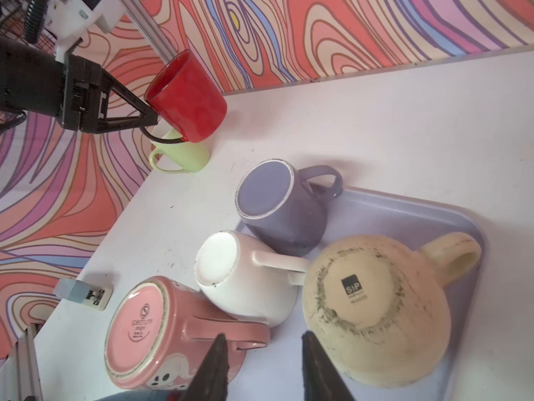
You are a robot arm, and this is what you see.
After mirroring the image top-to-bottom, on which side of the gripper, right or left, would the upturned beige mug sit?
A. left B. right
B. right
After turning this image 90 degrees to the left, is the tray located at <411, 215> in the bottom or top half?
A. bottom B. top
B. top
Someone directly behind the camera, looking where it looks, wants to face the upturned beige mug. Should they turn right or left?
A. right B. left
A. right
